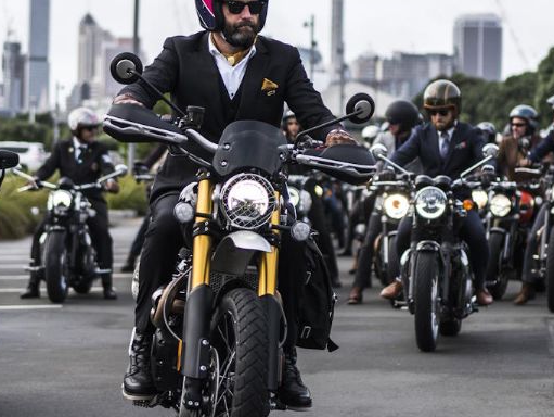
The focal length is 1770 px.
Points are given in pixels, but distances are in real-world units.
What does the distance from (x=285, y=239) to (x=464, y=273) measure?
19.2 ft

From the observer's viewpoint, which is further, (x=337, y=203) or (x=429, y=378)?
(x=337, y=203)

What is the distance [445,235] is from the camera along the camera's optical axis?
39.8ft

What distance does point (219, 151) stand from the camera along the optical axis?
629 cm

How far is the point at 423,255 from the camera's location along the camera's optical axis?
38.6ft

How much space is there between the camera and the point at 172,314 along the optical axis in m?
6.65

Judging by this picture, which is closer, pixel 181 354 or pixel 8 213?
pixel 181 354

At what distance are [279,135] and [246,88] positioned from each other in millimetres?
689

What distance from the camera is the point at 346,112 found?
656 cm

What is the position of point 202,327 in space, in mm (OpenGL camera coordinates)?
(-264, -418, -6244)

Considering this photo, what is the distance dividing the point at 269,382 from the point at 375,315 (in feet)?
28.5

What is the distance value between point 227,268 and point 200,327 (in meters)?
0.23

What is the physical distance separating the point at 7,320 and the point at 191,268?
7688 millimetres

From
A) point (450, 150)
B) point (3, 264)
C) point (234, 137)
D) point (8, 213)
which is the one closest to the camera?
point (234, 137)

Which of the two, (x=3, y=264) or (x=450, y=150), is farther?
(x=3, y=264)

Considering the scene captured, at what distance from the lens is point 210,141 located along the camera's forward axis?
6.50 m

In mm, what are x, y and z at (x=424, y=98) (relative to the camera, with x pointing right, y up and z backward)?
(1107, 827, -13314)

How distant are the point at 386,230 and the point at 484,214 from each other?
7.25 ft

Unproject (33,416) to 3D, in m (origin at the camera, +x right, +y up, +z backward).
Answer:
(-1.18, -1.00, -8.55)

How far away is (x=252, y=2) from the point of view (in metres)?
6.95

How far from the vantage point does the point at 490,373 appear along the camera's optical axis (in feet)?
34.4

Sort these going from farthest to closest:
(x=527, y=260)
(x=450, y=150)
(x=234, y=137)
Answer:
(x=527, y=260) > (x=450, y=150) > (x=234, y=137)

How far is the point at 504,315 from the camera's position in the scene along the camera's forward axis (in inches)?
576
